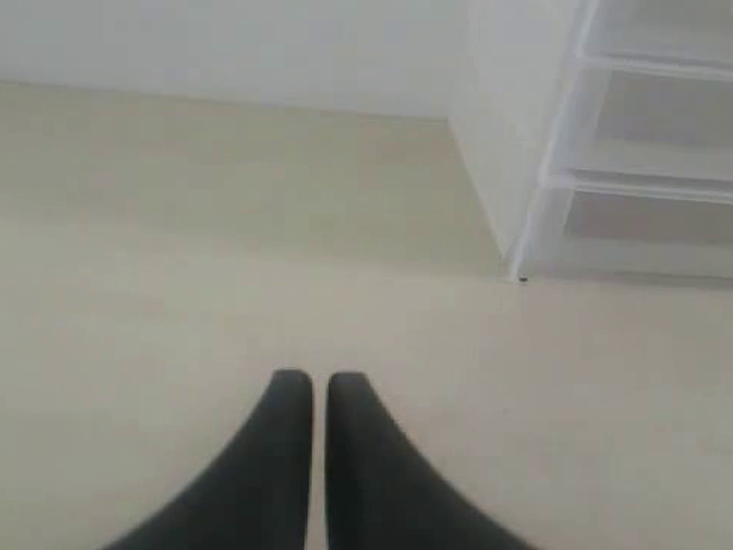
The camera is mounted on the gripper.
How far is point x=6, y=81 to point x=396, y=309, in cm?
Approximately 43.3 cm
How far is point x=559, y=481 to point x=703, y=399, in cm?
Approximately 10.5 cm
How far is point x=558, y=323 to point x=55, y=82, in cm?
Approximately 46.8 cm
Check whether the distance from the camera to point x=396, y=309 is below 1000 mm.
Yes
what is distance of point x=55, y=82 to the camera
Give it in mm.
Approximately 631 mm
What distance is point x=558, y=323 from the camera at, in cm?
Approximately 43.3 cm
